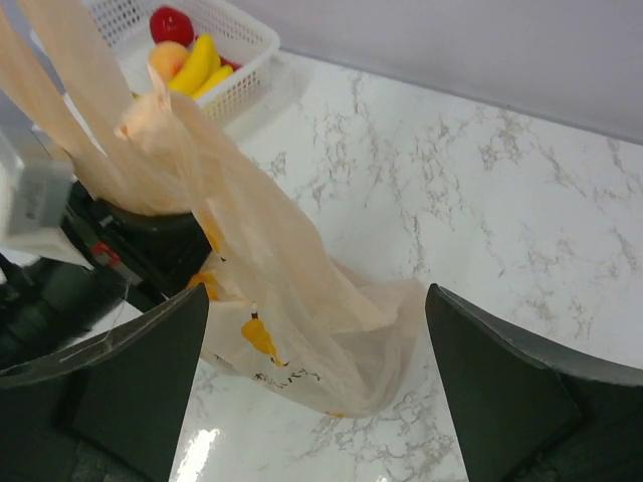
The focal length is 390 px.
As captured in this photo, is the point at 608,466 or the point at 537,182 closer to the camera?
the point at 608,466

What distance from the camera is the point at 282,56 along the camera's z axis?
2.397 ft

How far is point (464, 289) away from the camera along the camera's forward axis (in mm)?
509

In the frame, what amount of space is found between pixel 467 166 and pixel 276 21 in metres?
0.435

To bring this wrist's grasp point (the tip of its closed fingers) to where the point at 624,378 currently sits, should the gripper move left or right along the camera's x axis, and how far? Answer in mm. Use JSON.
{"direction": "right", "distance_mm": 55}

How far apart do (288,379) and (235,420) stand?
0.208 m

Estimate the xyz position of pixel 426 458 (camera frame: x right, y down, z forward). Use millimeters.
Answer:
(116, 235, 422)

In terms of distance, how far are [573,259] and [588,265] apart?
0.020 m

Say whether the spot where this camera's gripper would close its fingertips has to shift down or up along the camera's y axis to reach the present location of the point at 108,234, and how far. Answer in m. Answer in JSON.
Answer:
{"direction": "up", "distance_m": 0.025}

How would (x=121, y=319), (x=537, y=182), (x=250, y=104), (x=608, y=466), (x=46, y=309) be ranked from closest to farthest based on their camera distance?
(x=608, y=466), (x=46, y=309), (x=121, y=319), (x=537, y=182), (x=250, y=104)

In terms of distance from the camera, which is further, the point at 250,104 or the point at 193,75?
the point at 250,104

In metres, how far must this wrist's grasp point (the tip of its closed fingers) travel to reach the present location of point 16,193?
0.143

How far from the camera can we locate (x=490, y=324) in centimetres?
10.3

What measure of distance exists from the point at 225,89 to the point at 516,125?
0.463m

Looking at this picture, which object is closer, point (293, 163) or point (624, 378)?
point (624, 378)

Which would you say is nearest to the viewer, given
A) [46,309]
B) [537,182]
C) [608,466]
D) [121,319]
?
[608,466]

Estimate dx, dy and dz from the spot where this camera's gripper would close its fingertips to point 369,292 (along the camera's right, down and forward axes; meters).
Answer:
(0.063, 0.042, 0.339)

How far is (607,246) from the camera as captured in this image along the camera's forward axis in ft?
1.741

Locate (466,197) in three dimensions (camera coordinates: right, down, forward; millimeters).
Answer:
(215, -66, 574)

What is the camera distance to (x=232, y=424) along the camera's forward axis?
445mm

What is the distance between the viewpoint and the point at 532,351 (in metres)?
0.085

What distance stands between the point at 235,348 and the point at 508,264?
399mm

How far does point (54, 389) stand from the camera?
0.065 metres

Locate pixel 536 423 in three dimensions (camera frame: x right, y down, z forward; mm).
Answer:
(42, 35, 75)

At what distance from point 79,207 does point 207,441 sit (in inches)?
13.10

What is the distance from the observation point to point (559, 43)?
551 millimetres

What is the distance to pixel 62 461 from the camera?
2.70 inches
